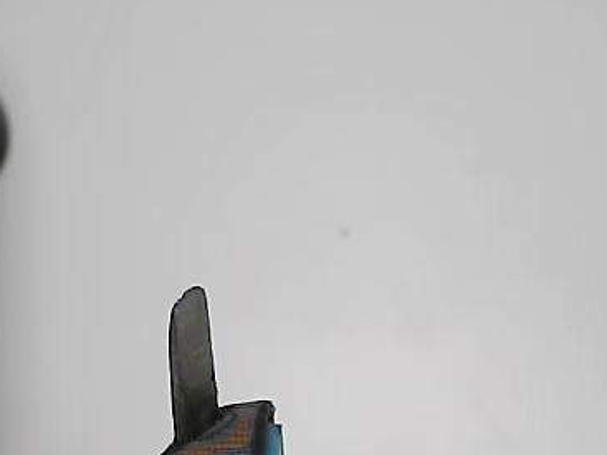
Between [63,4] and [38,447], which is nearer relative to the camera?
[38,447]

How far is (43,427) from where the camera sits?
0.983 feet

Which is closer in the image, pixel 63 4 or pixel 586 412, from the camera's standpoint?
pixel 586 412

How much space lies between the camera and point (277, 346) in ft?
0.998

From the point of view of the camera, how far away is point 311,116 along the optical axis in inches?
13.16

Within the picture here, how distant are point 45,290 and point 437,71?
13.2cm

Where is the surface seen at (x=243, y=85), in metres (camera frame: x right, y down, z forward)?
(-0.018, -0.043, 0.341)

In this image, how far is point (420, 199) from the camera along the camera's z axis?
32.0 cm

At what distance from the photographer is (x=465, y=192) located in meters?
0.319

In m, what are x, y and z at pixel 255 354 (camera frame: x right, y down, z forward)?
(-0.013, 0.034, 0.304)

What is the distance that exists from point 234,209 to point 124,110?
1.95 inches

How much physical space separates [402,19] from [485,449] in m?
0.136

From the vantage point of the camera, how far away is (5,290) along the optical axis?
0.319 metres

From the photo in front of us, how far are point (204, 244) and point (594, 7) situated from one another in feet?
0.464

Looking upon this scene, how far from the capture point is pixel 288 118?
33.5 centimetres

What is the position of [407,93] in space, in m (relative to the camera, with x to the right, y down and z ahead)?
(0.031, -0.039, 0.335)

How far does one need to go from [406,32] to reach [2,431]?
6.65 inches

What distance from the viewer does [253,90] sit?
0.340m

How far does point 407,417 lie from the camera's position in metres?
0.292

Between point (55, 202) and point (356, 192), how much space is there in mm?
89
